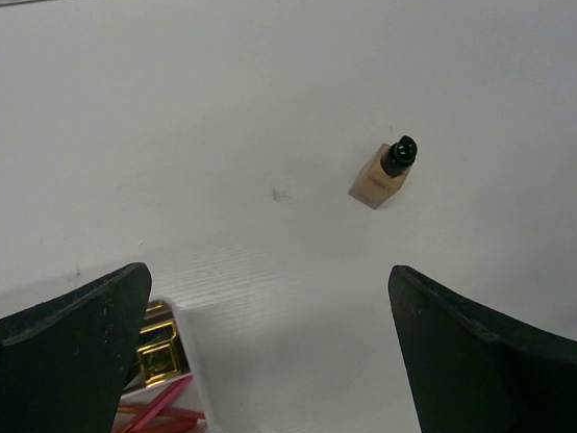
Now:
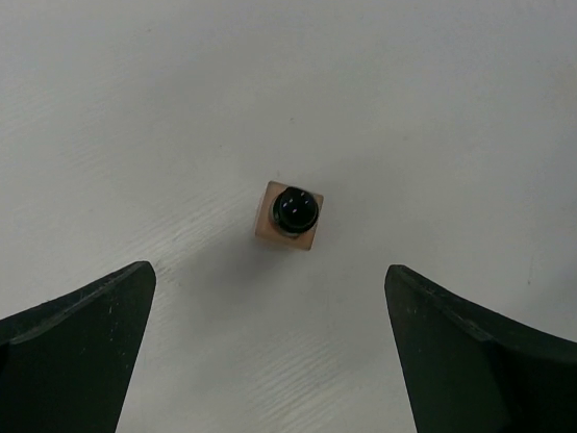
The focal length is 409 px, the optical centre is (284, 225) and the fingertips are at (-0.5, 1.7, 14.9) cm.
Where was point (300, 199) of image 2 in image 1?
[405, 146]
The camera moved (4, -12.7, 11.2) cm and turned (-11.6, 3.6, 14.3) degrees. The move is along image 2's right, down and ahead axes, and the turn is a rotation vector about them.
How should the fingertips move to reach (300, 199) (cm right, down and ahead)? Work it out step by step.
Match in image 1: (405, 146)
Lens distortion: small
Without the rotation = (405, 146) rotated by (11.6, -3.6, -14.3) degrees = (350, 32)
Parallax in y = 32 - 199 = -167 px
Pixels from centre = 32 - 225 = -193 px
Depth = (focal length * move down - pixels from centre * move ahead) / parallax = (409 * (-12.7) - (-193) * 11.2) / (-167) = (-5194.3 - (-2161.6)) / (-167) = -3032.7 / (-167) = 18.2 cm
Right of the camera = (x - centre x) * depth / focal length = (300 - 284) * 18.2 / 409 = 0.7 cm
Down from the camera = (y - centre y) * depth / focal length = (199 - 225) * 18.2 / 409 = -1.2 cm
Offset = (right, down, depth) - fingertips = (0.7, -1.2, 18.2) - (-0.5, 1.7, 14.9) = (1.2, -2.9, 3.3) cm
Between the fingers? no
